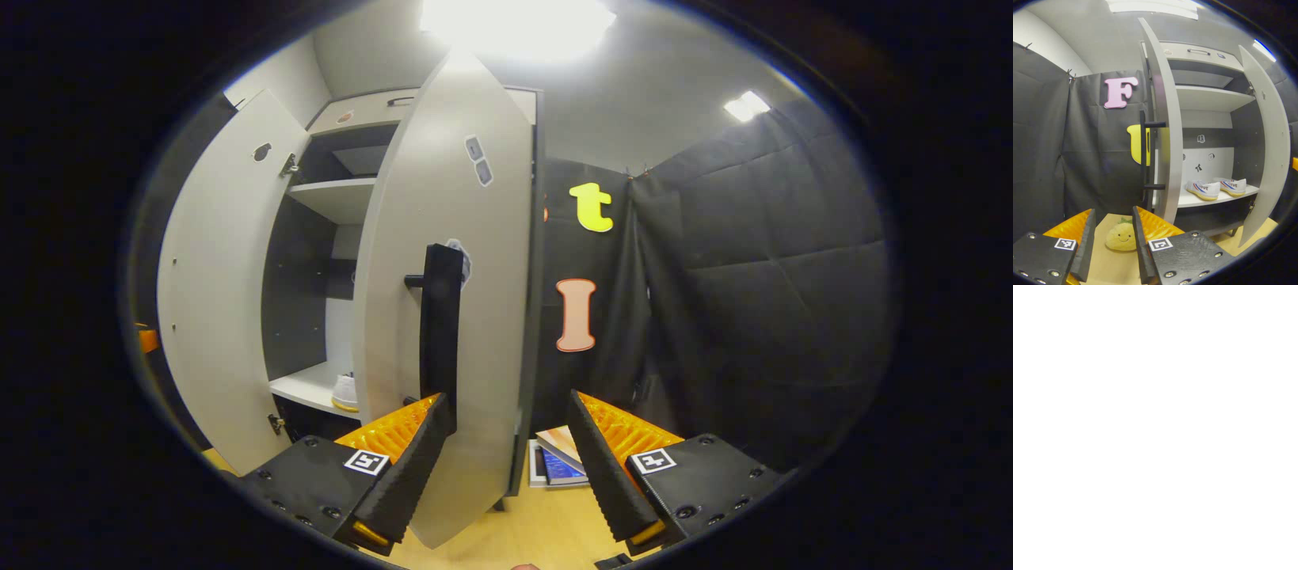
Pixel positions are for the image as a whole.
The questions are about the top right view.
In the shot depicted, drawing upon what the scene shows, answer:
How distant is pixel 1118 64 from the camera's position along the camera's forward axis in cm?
220.6

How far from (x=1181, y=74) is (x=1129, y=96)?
0.574 metres

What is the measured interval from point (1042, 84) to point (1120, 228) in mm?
1241

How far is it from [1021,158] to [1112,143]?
70.9cm

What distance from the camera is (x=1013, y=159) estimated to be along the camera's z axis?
1.358ft

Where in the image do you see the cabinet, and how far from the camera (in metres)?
[1203, 99], 0.602 metres

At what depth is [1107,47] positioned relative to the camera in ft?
5.260

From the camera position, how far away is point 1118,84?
1.048 meters

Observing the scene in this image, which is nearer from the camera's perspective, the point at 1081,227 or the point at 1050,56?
the point at 1081,227

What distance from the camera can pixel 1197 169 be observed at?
2.516 ft

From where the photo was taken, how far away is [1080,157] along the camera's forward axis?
93.2 centimetres

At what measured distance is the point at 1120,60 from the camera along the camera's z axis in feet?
6.858

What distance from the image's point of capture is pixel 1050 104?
72.5 cm

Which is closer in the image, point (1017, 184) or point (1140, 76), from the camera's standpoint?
point (1017, 184)

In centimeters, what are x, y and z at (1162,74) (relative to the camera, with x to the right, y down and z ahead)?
(1.9, -11.3, 17.2)

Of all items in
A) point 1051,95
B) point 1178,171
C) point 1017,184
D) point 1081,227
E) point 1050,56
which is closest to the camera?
point 1081,227

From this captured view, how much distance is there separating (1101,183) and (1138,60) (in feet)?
8.418

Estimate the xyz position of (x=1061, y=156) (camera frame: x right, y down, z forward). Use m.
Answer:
(-0.778, 0.134, 0.878)
